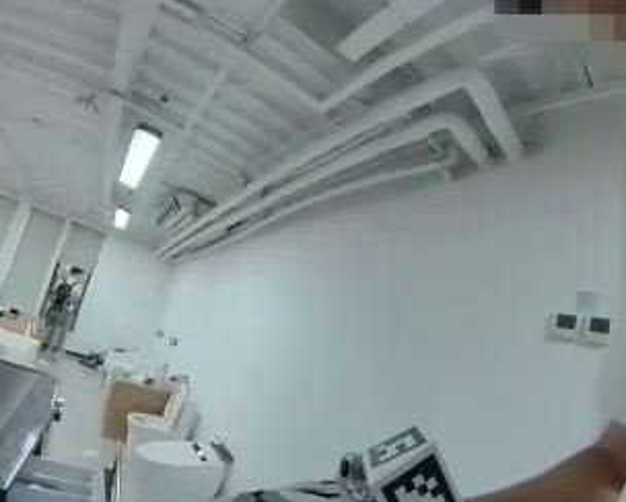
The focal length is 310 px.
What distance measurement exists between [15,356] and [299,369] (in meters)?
2.823

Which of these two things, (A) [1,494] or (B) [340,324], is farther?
(B) [340,324]

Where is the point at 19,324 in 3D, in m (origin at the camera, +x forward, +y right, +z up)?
(2.934, -3.889, -0.758)

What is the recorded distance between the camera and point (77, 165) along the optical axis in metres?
3.303

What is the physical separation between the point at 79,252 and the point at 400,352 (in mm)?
4399

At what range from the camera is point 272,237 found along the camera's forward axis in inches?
114.93

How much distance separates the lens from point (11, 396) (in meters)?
0.390

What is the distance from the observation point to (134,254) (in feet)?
13.570

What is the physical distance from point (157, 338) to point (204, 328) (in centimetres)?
145.5

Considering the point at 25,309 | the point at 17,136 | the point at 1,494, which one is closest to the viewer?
the point at 1,494

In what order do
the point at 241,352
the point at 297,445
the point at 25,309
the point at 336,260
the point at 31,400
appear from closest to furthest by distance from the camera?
the point at 31,400, the point at 297,445, the point at 336,260, the point at 241,352, the point at 25,309

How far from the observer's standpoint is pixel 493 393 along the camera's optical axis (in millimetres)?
973

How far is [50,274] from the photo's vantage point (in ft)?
11.355

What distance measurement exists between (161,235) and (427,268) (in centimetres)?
387.9

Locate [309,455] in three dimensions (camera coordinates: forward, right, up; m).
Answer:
(1.400, 0.020, -1.063)

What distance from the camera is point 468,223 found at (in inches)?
55.49

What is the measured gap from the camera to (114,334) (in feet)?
12.479

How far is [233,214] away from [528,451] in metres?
2.771

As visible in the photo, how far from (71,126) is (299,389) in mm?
3287

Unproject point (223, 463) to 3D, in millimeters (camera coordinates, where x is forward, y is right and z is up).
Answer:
(1764, -594, -1486)

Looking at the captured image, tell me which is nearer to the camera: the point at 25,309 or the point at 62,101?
the point at 62,101

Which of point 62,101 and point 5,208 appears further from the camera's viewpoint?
point 5,208

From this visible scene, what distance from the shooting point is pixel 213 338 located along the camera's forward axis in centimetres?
302.1
